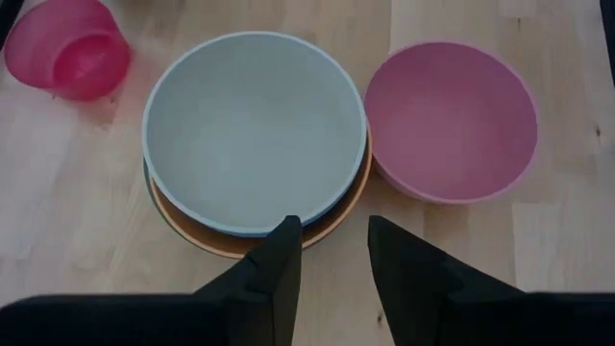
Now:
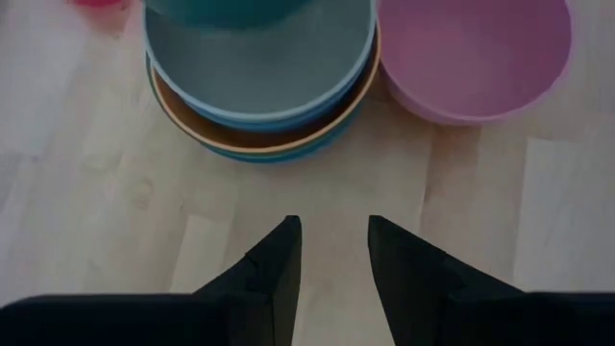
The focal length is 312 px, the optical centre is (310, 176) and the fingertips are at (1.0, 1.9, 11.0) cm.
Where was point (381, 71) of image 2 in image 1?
[372, 162]
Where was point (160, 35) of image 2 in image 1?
[160, 139]
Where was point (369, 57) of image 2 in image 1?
[363, 156]
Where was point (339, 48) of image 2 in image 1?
[335, 151]
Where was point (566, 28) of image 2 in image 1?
[532, 120]
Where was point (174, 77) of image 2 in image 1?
[174, 193]
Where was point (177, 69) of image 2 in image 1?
[178, 185]
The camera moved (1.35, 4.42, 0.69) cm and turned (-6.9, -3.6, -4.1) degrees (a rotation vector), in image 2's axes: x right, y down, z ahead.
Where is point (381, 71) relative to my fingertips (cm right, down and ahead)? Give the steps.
Same point in image 1: (372, 162)
Lens distortion: small
Corrected for the turn = (372, 162) rotated by (6.9, 3.6, 4.1) degrees = (396, 129)
Disparity in y = 129 - 71 = 58 px
Pixels from centre = 129 - 176 = -47 px
Depth = (focal length * move down - pixels from centre * move ahead) / disparity = (312 * 4.42 - (-47) * 0.69) / 58 = (1379.04 - (-32.43)) / 58 = 1411.47 / 58 = 24.3 cm
Right of the camera = (x - centre x) * depth / focal length = (381 - 310) * 24.3 / 312 = 5.5 cm
Down from the camera = (y - centre y) * depth / focal length = (71 - 176) * 24.3 / 312 = -8.2 cm
From the fingertips = (right, down, depth) - fingertips = (5.5, -8.2, 24.3) - (1.0, 1.9, 11.0) = (4.5, -10.1, 13.3) cm
Is that point where the fingertips would close? no
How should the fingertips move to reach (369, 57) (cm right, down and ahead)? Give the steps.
Same point in image 1: (363, 156)
Lens distortion: small
Corrected for the turn = (363, 156) rotated by (6.9, 3.6, 4.1) degrees = (387, 122)
Disparity in y = 122 - 57 = 65 px
Pixels from centre = 122 - 176 = -54 px
Depth = (focal length * move down - pixels from centre * move ahead) / disparity = (312 * 4.42 - (-54) * 0.69) / 65 = (1379.04 - (-37.26)) / 65 = 1416.3 / 65 = 21.8 cm
Right of the camera = (x - centre x) * depth / focal length = (369 - 310) * 21.8 / 312 = 4.1 cm
Down from the camera = (y - centre y) * depth / focal length = (57 - 176) * 21.8 / 312 = -8.3 cm
From the fingertips = (right, down, depth) - fingertips = (4.1, -8.3, 21.8) - (1.0, 1.9, 11.0) = (3.1, -10.2, 10.8) cm
Is that point where the fingertips would close? no
